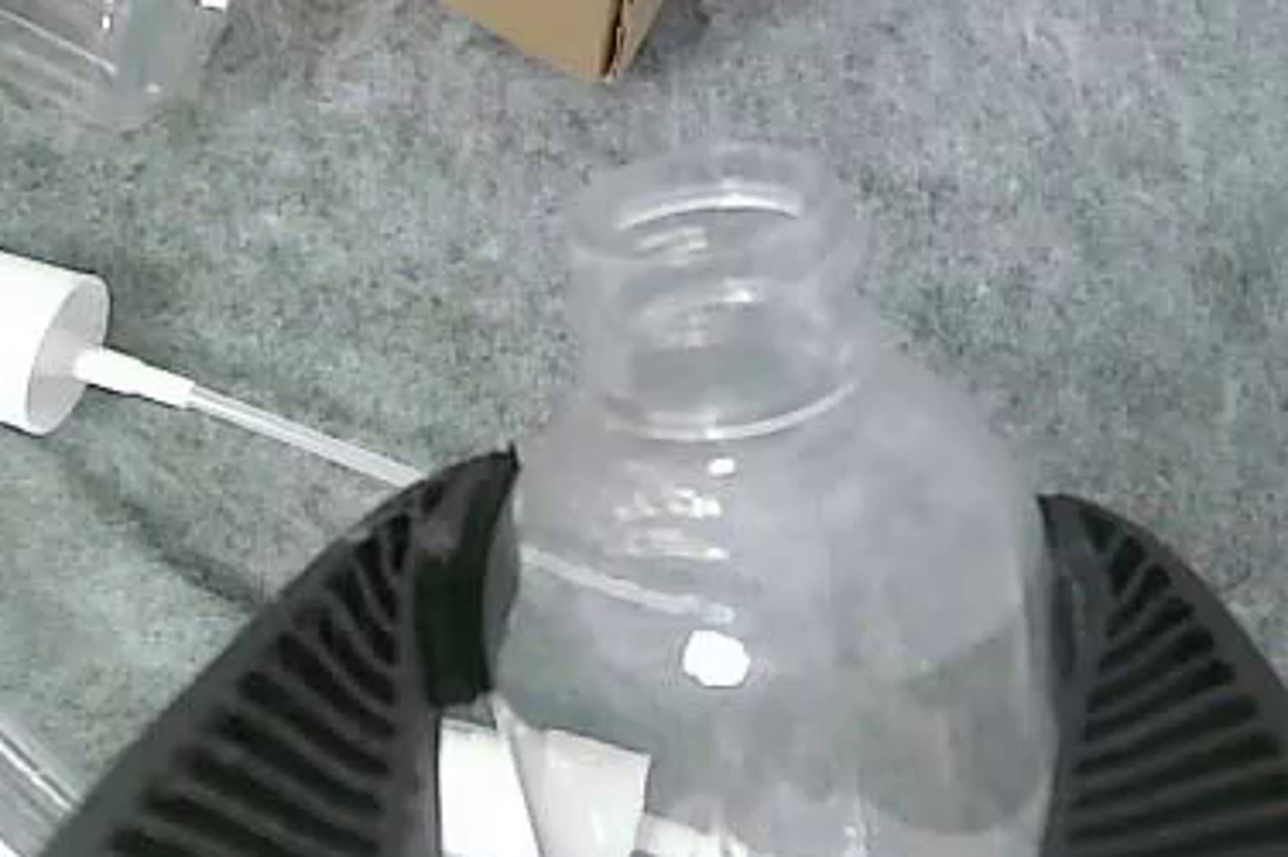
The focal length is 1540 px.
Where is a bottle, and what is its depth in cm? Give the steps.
Location: (769, 649)
Opposite edges: (491, 622), (1043, 622)
Size in the image = 1043 − 491 = 552 px
True size ≈ 4.5 cm
Distance = focal length × true size / size in the image = 1540 × 4.5 / 552 = 12.6 cm
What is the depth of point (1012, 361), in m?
0.25
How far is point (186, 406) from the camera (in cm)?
22.8
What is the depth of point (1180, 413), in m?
0.25
